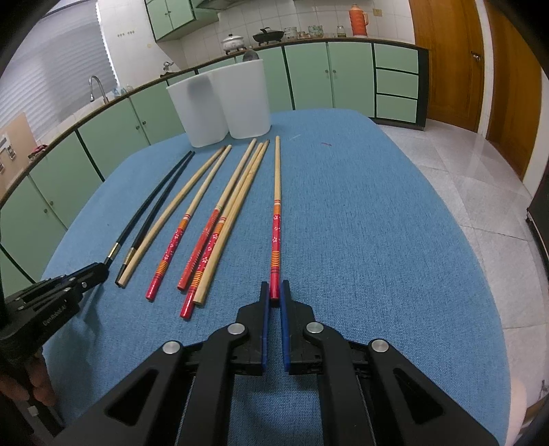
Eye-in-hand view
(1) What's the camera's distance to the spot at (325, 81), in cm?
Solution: Maybe 138.4 centimetres.
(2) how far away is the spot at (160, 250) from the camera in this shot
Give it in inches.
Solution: Somewhere near 6.7 inches.
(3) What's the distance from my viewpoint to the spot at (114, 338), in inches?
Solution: Depth: 4.5 inches.
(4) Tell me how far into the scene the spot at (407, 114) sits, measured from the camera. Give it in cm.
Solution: I'd estimate 131.3 centimetres.
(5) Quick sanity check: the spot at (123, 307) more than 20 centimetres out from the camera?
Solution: no
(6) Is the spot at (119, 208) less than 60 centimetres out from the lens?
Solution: yes
